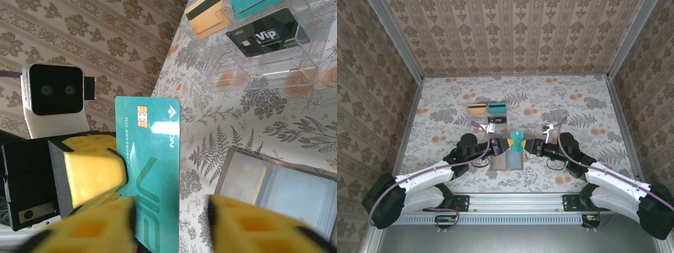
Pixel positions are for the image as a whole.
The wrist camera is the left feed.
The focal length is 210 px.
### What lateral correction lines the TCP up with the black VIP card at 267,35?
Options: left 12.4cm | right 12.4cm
right 12.4cm

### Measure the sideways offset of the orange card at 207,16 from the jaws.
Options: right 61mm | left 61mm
right 61mm

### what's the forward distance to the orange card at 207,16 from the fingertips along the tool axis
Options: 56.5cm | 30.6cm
30.6cm

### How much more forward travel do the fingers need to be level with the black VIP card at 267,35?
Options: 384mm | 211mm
211mm

